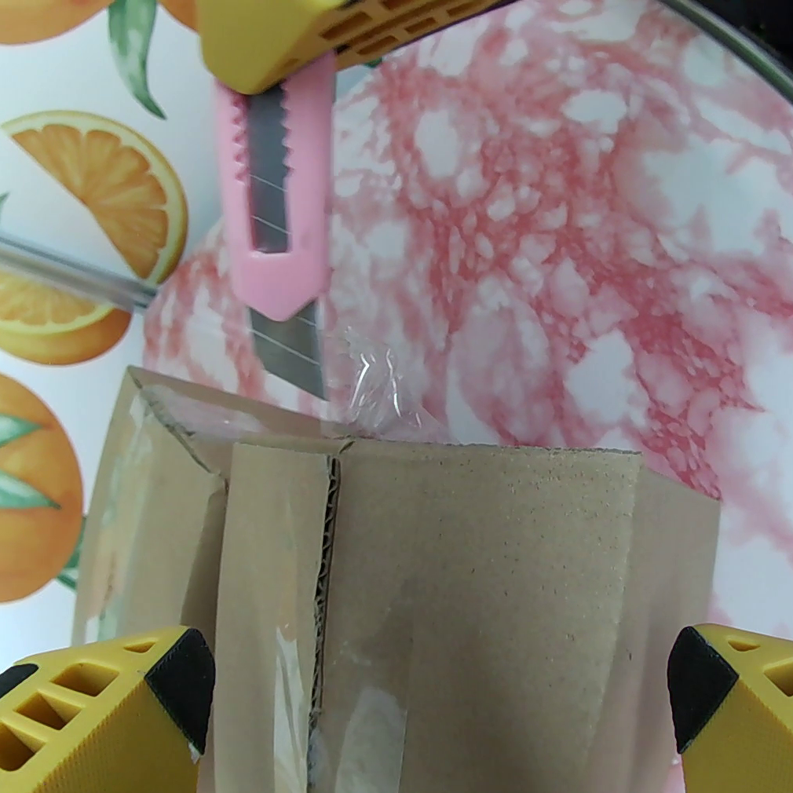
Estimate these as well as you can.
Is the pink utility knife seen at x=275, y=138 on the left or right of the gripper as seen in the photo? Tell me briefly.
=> left
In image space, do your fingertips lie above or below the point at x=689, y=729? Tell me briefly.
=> The fingertips appear above the point at x=689, y=729 in the picture.
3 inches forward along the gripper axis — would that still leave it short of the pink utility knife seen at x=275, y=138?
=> nope
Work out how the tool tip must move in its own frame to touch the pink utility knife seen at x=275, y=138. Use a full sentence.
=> Go 1.1 inches to the left, 3.5 inches up and 2.1 inches forward.
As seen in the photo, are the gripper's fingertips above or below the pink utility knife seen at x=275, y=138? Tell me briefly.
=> The gripper's fingertips appear below the pink utility knife seen at x=275, y=138 in the photo.
